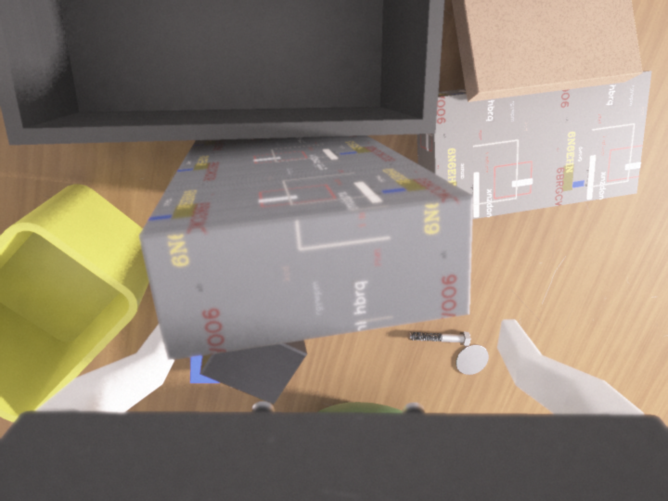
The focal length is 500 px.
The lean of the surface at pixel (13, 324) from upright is 0 degrees.
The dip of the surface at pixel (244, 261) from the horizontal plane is 0 degrees.
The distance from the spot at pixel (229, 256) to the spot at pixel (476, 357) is 11.3 inches.
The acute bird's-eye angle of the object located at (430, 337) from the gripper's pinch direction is 9 degrees.
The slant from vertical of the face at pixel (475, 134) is 90 degrees.
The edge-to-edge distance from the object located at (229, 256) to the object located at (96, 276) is 1.6 inches.
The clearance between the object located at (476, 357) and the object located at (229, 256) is 6.1 inches.
